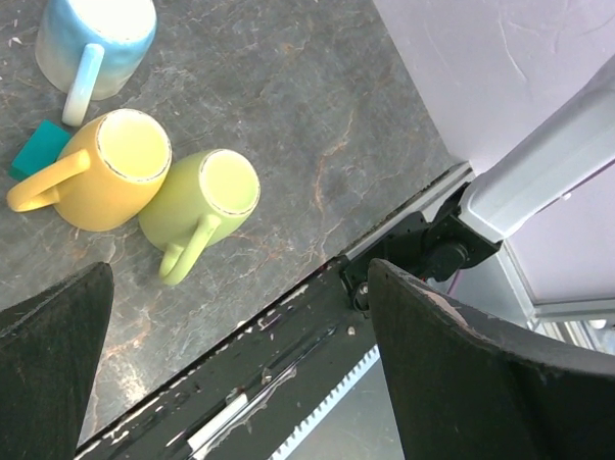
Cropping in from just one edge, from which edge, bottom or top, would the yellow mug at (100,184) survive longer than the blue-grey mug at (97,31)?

Top.

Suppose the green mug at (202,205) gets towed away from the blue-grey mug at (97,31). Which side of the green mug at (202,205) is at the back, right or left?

Left.

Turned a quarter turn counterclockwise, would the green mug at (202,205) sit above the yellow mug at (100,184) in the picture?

Yes.

